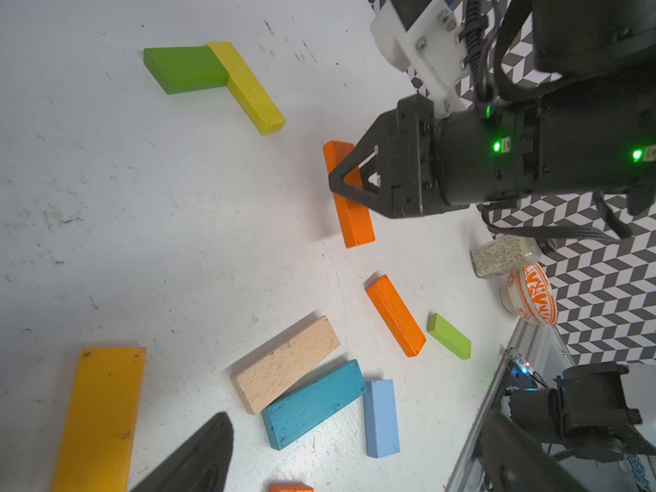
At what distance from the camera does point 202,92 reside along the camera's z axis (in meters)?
0.276

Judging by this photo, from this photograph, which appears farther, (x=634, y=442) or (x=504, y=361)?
(x=504, y=361)

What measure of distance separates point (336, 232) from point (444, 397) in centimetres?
22.5

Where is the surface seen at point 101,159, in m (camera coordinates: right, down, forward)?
(-0.160, -0.057, 0.208)

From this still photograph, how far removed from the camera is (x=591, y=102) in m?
0.127

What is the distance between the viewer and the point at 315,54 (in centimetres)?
40.8

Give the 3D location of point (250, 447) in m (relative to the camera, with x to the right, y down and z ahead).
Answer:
(-0.055, 0.136, 0.194)

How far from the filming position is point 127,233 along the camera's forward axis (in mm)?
200

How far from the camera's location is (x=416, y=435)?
0.275 m

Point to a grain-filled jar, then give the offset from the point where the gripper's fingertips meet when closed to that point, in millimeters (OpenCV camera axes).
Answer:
[504,255], offset (271, -41, 322)

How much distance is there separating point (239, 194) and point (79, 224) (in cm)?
11.2

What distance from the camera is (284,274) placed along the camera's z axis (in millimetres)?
257

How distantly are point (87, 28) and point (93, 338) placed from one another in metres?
0.227

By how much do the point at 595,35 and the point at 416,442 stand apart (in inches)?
12.52

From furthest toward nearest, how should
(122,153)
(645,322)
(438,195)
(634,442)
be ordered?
(645,322) > (634,442) > (122,153) > (438,195)

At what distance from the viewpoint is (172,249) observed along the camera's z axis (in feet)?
0.695

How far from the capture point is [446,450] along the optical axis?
0.951 ft

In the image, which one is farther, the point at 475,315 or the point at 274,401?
the point at 475,315
